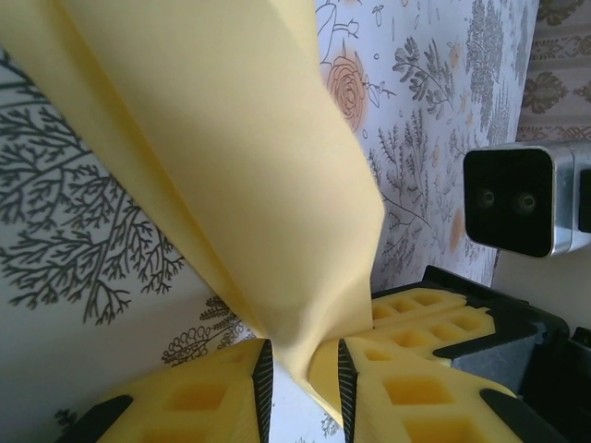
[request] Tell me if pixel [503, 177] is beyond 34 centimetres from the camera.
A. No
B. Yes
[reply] A.
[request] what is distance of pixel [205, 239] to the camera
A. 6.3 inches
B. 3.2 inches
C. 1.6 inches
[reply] B.
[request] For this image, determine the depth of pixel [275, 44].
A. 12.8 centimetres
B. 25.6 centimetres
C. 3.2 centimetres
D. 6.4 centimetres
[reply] D.
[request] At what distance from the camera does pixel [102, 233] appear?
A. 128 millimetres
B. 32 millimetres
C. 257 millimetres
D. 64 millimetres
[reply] D.
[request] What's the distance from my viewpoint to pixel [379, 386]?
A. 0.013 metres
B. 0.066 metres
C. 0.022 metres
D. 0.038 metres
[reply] B.
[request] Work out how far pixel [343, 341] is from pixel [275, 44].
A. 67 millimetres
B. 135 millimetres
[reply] A.
